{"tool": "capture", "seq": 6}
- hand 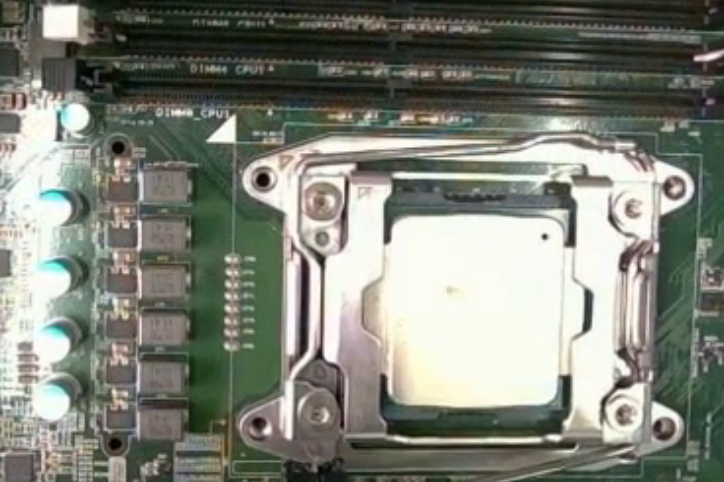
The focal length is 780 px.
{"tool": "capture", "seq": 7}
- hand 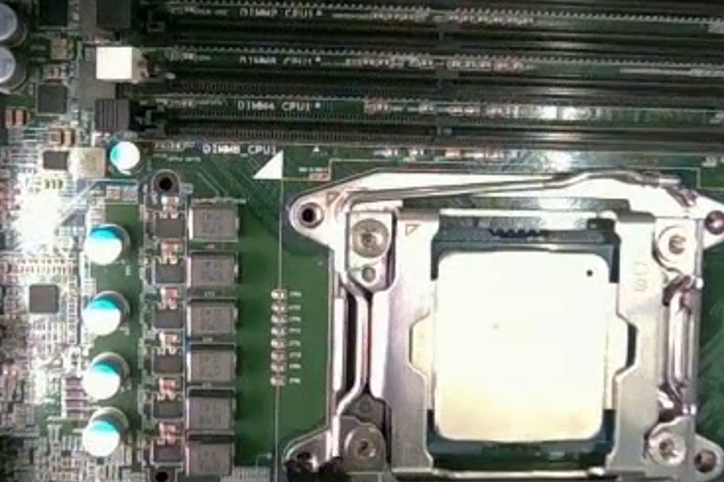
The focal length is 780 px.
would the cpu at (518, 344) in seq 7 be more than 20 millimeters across yes
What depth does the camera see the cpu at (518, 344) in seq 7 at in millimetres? approx. 173 millimeters
